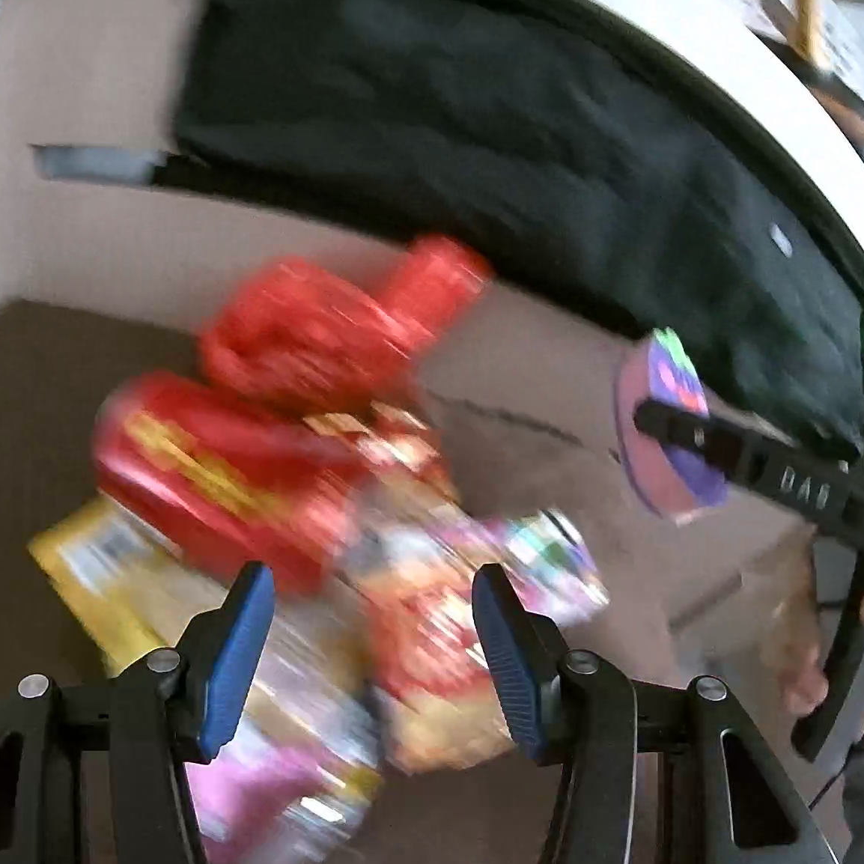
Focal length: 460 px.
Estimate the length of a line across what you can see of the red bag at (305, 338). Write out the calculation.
Actual size ≈ 14.1 cm
Edges: (201, 355), (460, 314)
Apparent size = √((460 − 201)² + (355 − 314)²) = 262 px
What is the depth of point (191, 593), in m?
0.157
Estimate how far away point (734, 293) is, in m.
0.201
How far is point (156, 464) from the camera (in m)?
0.147
